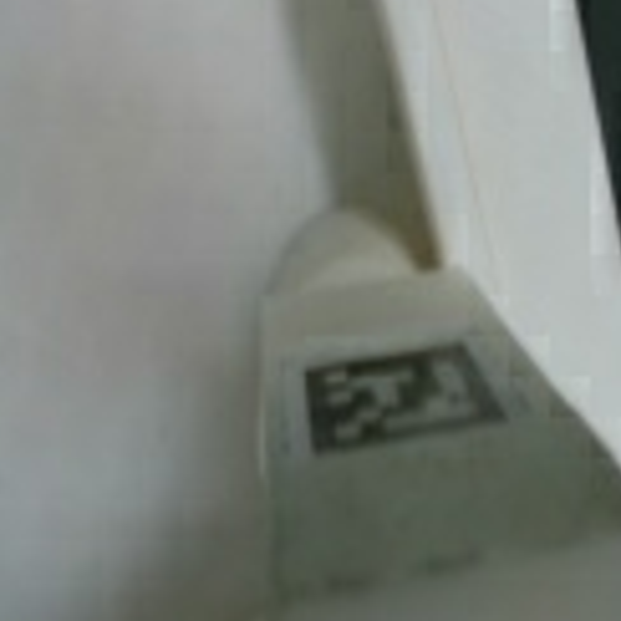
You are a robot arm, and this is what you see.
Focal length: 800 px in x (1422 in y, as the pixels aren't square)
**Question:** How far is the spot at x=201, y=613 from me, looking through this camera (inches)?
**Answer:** approx. 6.3 in

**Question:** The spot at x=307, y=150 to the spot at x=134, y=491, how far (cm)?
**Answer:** approx. 4.9 cm

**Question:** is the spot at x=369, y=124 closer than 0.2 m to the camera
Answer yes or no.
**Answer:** yes

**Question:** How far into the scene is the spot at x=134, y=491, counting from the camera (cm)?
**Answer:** approx. 15.7 cm

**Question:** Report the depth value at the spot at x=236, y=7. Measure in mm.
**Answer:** approx. 146 mm

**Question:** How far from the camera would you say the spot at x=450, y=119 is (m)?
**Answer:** approx. 0.124 m

